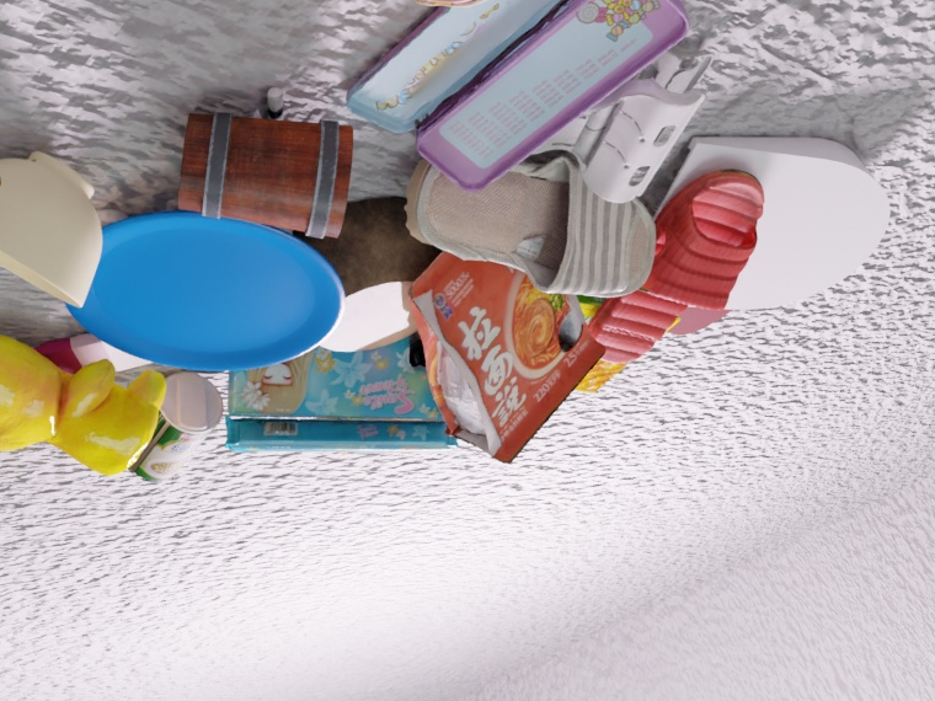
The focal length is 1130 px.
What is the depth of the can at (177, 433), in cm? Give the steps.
Edge pixels: (197, 373), (155, 482)
Physical size ≈ 11.7 cm
Size in pixels = √((197 − 155)² + (482 − 373)²) = 117 px
Depth = focal length × physical size / size in pixels = 1130 × 11.7 / 117 = 113.0 cm
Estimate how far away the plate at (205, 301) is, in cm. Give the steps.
Edge pixels: (95, 272), (337, 320)
Physical size ≈ 19.7 cm
Size in pixels = √((337 − 95)² + (320 − 272)²) = 247 px
Depth = focal length × physical size / size in pixels = 1130 × 19.7 / 247 = 90.1 cm
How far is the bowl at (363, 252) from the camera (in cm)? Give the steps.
Edge pixels: (326, 260), (404, 198)
Physical size ≈ 8.7 cm
Size in pixels = √((404 − 326)² + (260 − 198)²) = 100 px
Depth = focal length × physical size / size in pixels = 1130 × 8.7 / 100 = 98.3 cm
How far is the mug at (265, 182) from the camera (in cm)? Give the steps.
Edge pixels: (180, 174), (350, 174)
Physical size ≈ 12.0 cm
Size in pixels = 350 − 180 = 170 px
Depth = focal length × physical size / size in pixels = 1130 × 12.0 / 170 = 79.8 cm
